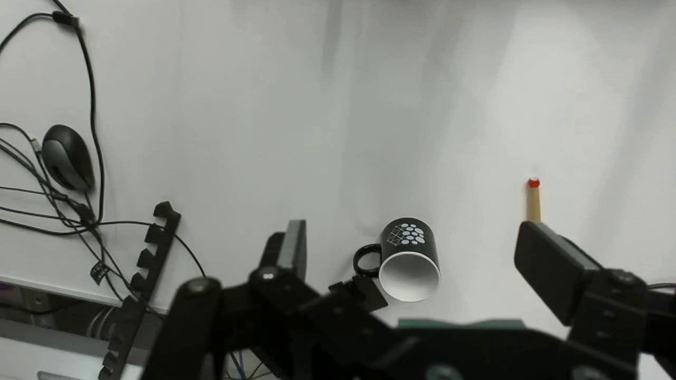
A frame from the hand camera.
The straight-line distance between the black toothed strip at column 150, row 269 and the mouse at column 67, row 158 is 23.9 centimeters.
Seen from the camera, the black toothed strip at column 150, row 269 lies at a depth of 72.4 centimeters.
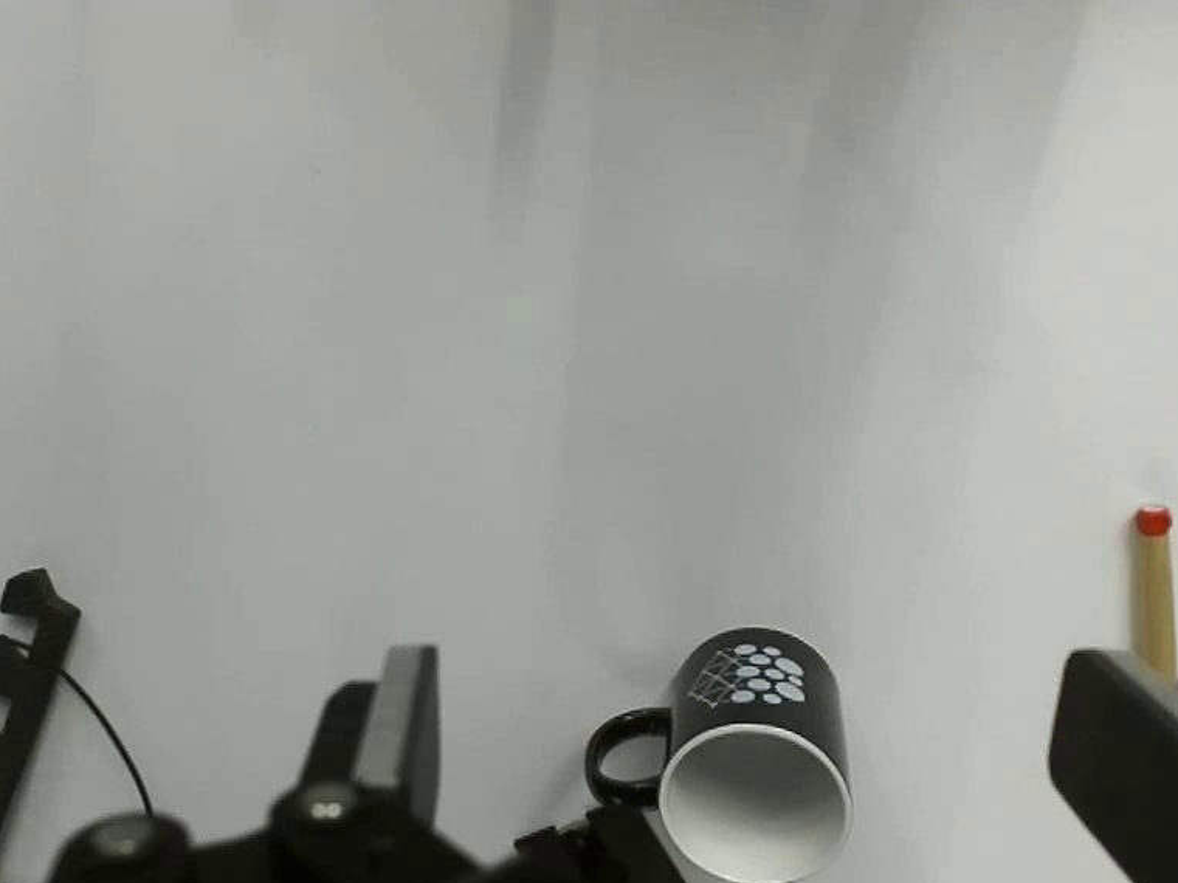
The straight-line distance between the mug at column 757, row 806 and the marker at column 1157, row 597 is 20.9 centimeters.
Seen from the camera, the marker at column 1157, row 597 lies at a depth of 52.5 centimeters.
